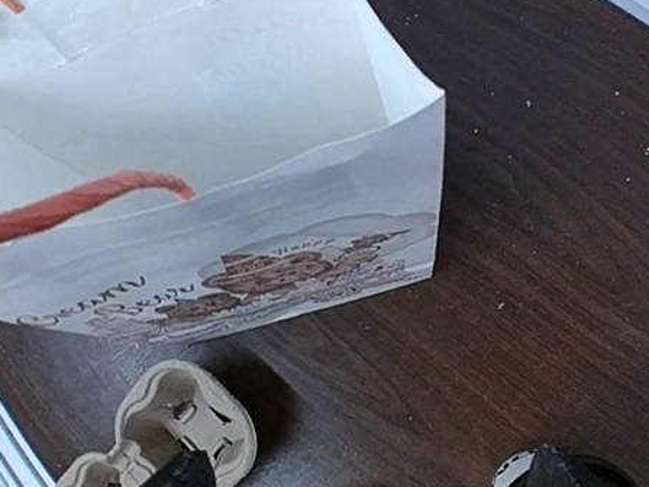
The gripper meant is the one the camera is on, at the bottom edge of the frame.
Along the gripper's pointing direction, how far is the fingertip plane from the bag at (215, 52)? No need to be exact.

6in

